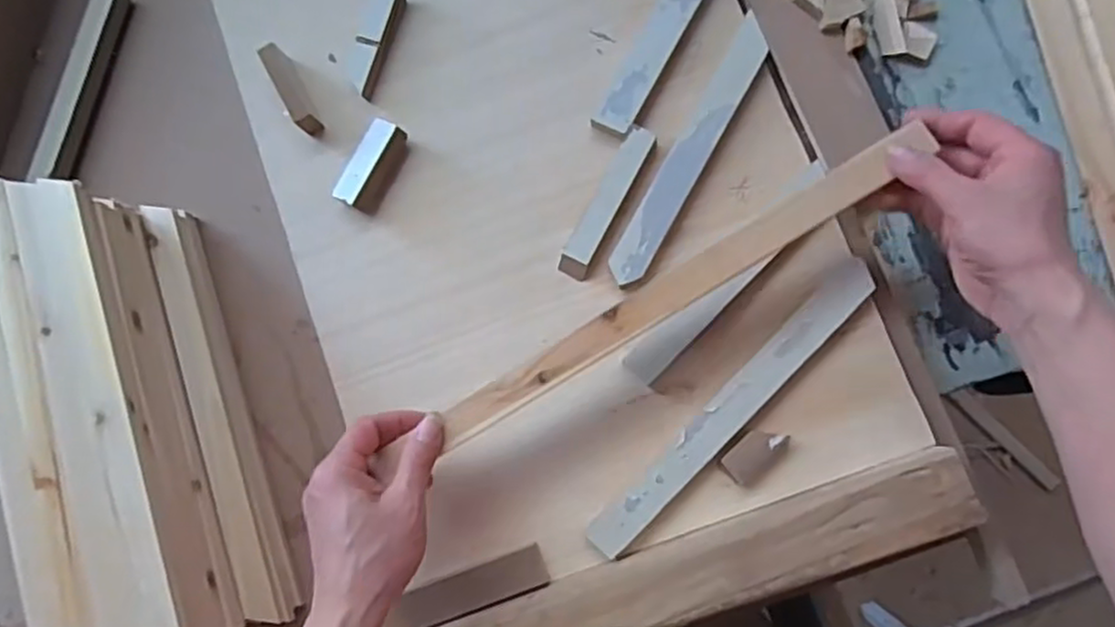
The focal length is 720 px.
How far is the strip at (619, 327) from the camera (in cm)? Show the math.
Edge pixels: (374, 474), (932, 132)
Real size ≈ 45.4 cm
Apparent size = √((932 − 374)² + (474 − 132)²) = 654 px
Depth = focal length × real size / apparent size = 720 × 45.4 / 654 = 50.0 cm
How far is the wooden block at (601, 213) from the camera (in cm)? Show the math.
Edge pixels: (646, 129), (568, 276)
Real size ≈ 13.3 cm
Apparent size = √((646 − 568)² + (276 − 129)²) = 166 px
Depth = focal length × real size / apparent size = 720 × 13.3 / 166 = 57.7 cm
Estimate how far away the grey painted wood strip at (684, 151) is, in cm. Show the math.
Edge pixels: (760, 28), (617, 285)
Real size ≈ 23.4 cm
Apparent size = √((760 − 617)² + (285 − 28)²) = 294 px
Depth = focal length × real size / apparent size = 720 × 23.4 / 294 = 57.3 cm
